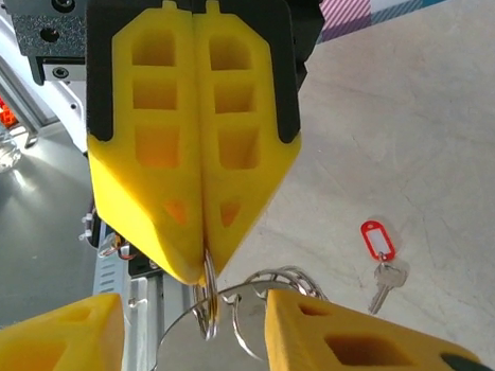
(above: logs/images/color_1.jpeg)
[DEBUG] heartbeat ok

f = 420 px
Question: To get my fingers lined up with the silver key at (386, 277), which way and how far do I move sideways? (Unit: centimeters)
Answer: 18.3cm right, approximately.

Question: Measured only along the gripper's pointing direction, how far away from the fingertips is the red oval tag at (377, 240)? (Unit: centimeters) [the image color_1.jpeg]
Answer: Something like 26.7cm.

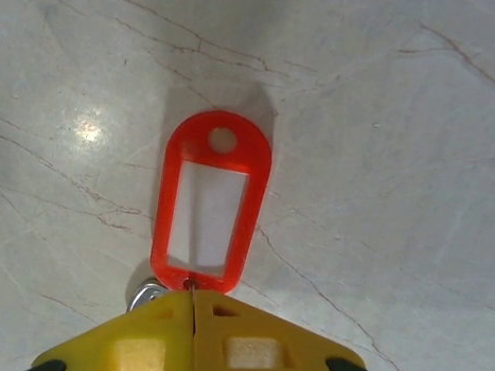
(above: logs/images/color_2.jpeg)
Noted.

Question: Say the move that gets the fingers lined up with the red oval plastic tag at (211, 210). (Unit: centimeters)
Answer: It needs 0.4cm right and 2.1cm up.

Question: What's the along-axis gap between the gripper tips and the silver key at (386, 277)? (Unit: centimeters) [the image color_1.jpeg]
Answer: Roughly 23.0cm.

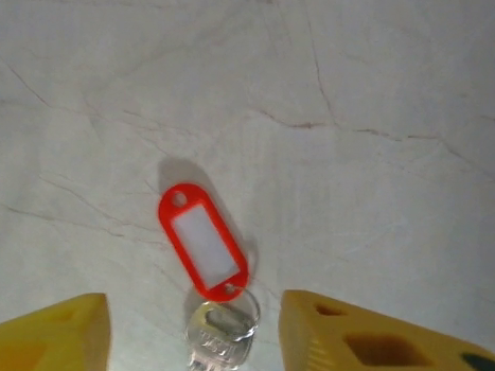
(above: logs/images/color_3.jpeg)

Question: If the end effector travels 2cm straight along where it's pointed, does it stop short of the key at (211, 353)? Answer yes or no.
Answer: yes

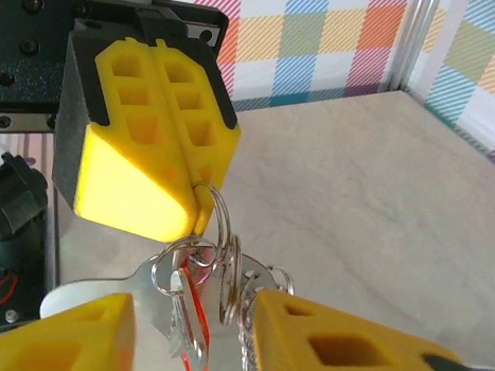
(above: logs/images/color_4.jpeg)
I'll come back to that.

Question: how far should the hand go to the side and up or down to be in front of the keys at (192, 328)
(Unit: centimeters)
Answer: Roughly 0.0cm left and 1.8cm down.

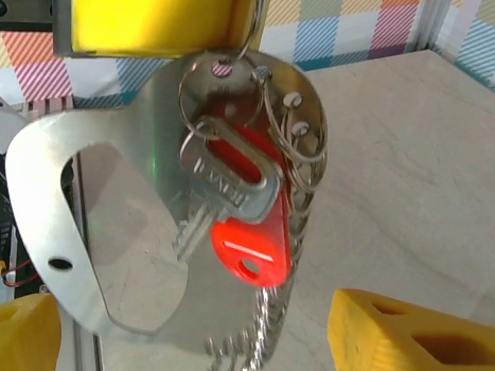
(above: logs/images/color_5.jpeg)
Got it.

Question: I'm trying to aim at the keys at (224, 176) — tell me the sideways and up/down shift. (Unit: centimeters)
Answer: Go 0.6cm right and 2.9cm up.

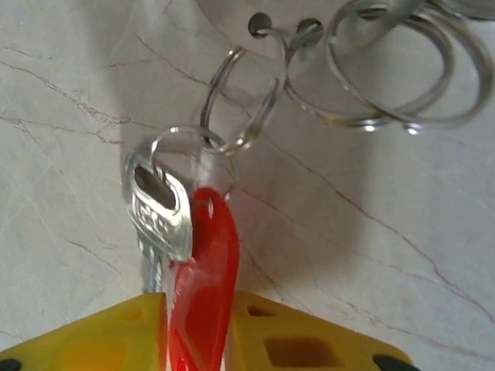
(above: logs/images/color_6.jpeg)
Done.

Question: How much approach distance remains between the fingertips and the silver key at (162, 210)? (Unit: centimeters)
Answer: The silver key at (162, 210) is 0.5cm ahead.

